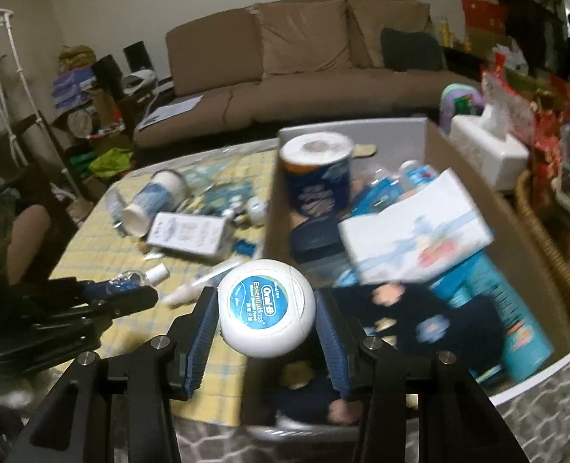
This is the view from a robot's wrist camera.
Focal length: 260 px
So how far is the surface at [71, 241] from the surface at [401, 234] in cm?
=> 66.1 cm
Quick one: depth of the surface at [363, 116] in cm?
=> 98.0 cm
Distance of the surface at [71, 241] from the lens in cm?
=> 46.6 cm
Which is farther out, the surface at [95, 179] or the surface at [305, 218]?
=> the surface at [95, 179]
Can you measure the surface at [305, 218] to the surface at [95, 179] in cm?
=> 150.7 cm
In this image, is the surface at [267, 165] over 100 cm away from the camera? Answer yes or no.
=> no
